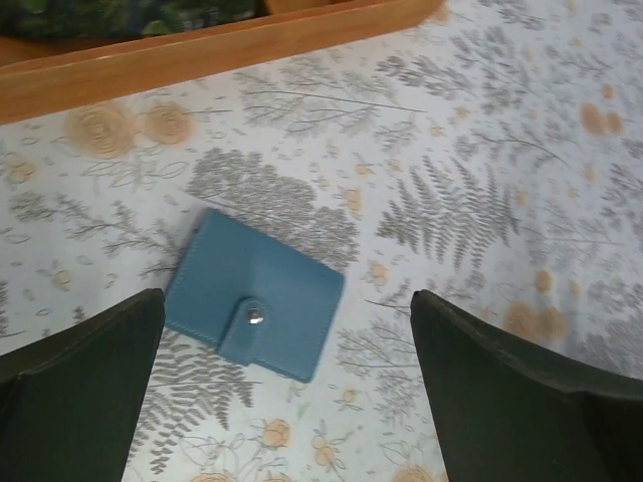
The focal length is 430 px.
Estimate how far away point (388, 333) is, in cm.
32.1
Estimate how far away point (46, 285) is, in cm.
23.8
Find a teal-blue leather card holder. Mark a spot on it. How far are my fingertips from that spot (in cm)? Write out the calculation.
Where the fingertips would meet: pixel (287, 300), depth: about 14.9 cm
Teal-blue leather card holder: pixel (252, 293), depth: about 26.6 cm
Ahead = object depth - fingertip depth = 26.6 - 14.9 = 11.7 cm
Right of the fingertips: about -2.3 cm
Down from the fingertips: about 1.1 cm
Straight-line distance = sqrt(ahead^2 + right^2 + down^2) = sqrt(11.7^2 + (-2.3)^2 + 1.1^2) = 12.0 cm
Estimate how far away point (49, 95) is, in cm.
23.6
